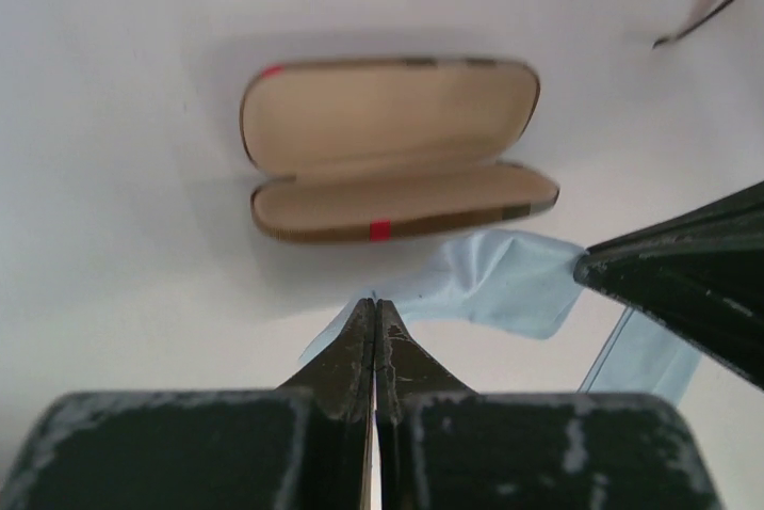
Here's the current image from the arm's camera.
How far from the camera would you say the smaller light blue cloth near <646, 363> is? Answer in a sentence.
Answer:
Its depth is about 30.5 centimetres.
Quick check: width of the brown case? Answer in a sentence.
Answer:
That'd be about 8.4 centimetres.
What is the distance between the camera and the brown case? Answer in a sentence.
Answer:
The camera is 24.5 centimetres from the brown case.
